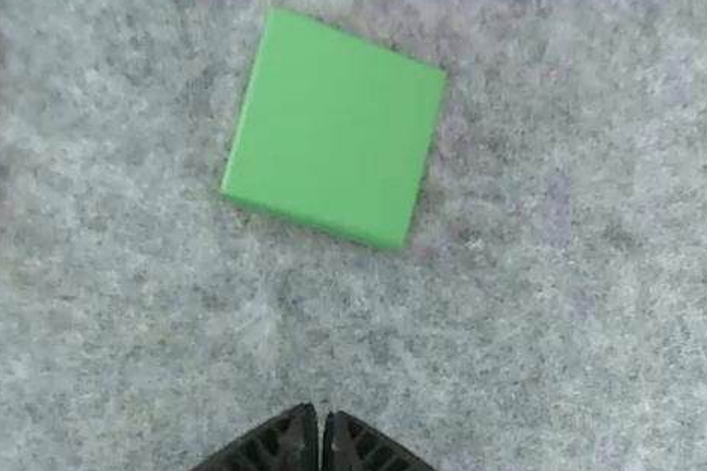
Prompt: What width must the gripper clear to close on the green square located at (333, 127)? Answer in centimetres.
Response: ~3.5 centimetres

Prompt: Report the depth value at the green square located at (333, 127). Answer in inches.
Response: ~4.8 inches

